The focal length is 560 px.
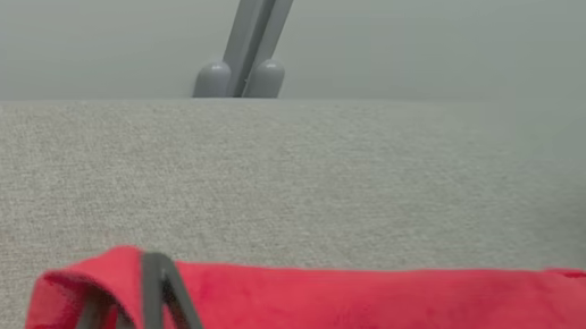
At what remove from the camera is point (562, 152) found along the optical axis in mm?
412

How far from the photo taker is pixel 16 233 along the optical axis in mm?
196

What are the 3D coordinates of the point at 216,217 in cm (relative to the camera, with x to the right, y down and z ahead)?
(-3.2, 2.3, 24.1)

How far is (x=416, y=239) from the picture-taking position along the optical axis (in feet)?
0.887

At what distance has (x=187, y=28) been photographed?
23.78 inches

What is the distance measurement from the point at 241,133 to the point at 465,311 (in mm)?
151

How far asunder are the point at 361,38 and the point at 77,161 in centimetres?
53.7

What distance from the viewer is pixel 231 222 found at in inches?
9.43

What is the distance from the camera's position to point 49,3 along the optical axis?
515 millimetres

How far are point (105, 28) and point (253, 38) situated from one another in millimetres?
177

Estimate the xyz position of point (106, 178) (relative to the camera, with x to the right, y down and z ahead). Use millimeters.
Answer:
(-82, 6, 241)

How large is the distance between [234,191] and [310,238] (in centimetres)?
4.2

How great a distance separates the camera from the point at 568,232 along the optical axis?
1.050 ft

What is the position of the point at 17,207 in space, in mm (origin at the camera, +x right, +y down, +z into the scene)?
(-109, 16, 208)

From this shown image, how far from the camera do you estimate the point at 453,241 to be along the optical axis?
0.280 m

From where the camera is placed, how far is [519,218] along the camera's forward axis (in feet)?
1.032

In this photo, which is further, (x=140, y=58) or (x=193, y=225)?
(x=140, y=58)

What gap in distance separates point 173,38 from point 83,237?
431mm

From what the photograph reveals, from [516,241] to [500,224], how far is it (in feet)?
0.040
